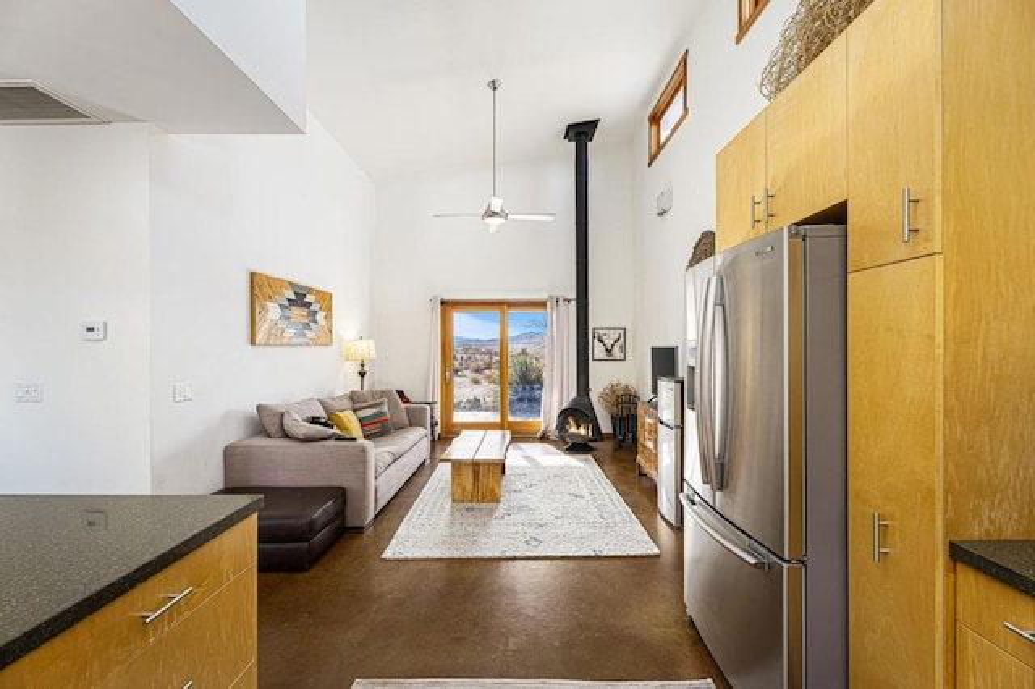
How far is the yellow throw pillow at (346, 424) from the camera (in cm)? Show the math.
Edge pixels: (338, 410), (358, 439)
Physical size ≈ 32.0 cm
Apparent size = √((358 - 338)² + (439 - 410)²) = 35 px
Focal length ≈ 510 px
Depth = focal length · physical size / apparent size = 510 · 32.0 / 35 = 466.3 cm
